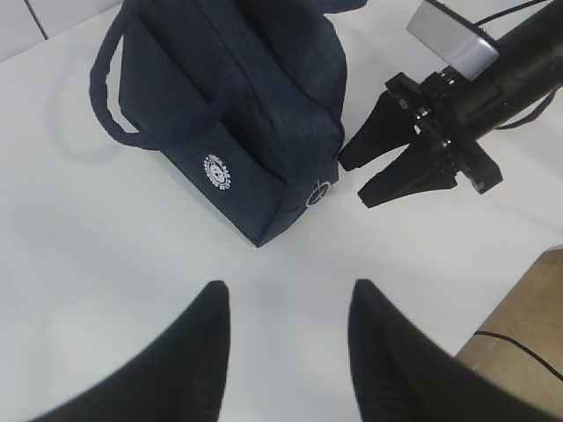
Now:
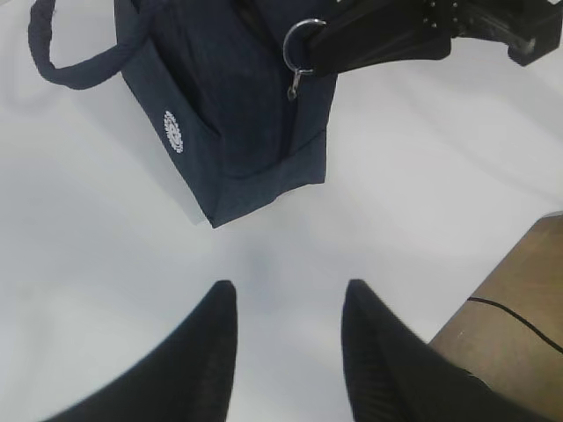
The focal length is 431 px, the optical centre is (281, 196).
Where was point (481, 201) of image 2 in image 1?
[485, 234]
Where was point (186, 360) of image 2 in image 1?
on the gripper
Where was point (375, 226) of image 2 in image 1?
[381, 258]
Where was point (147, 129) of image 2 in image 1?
[163, 164]
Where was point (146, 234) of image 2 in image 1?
[160, 265]
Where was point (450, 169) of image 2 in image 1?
[454, 202]
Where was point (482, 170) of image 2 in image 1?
[485, 204]
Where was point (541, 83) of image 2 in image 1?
[540, 120]
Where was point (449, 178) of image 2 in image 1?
[453, 211]
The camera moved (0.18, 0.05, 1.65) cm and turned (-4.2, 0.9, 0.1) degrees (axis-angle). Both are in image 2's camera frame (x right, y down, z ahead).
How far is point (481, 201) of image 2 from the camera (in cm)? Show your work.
In image 1: (485, 234)
Lens distortion: small
Without the rotation = (485, 234) rotated by (4.2, -0.9, -0.1) degrees = (476, 202)
Parallax in x = 476 − 481 = -5 px, too small to triangulate
Estimated depth ≈ 43.4 cm
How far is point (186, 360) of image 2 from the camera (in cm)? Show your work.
In image 1: it moves with the camera, so can't triangulate
Estimated depth ≈ 7.9 cm
